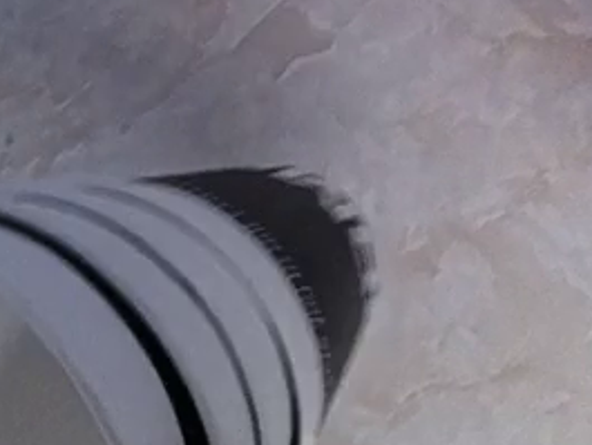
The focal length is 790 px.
- The point at column 532, row 177 — depth, in inches? Reply in plain English.
- The range from the camera to the point at column 532, row 177 is 12.2 inches.
- Looking at this photo, what's the depth of the point at column 463, row 92, in inches? Reply in plain English.
- The depth of the point at column 463, row 92 is 12.5 inches.
- Next, the distance between the point at column 532, row 177 and the point at column 517, row 99. I need it in inches. Reply in plain English.
- A string stretched from the point at column 532, row 177 to the point at column 517, row 99 would measure 1.3 inches.
- Range to the point at column 561, row 23, in inches? Reply in plain English.
- The point at column 561, row 23 sits 12.3 inches from the camera.
- What's the distance to the point at column 577, row 180 from the camera position, in inches? Reply in plain English.
- In camera coordinates, the point at column 577, row 180 has a depth of 12.1 inches.
- From this vantage point, how far off is the point at column 517, row 99, in inches? Reply in plain English.
- The point at column 517, row 99 has a depth from the camera of 12.3 inches.
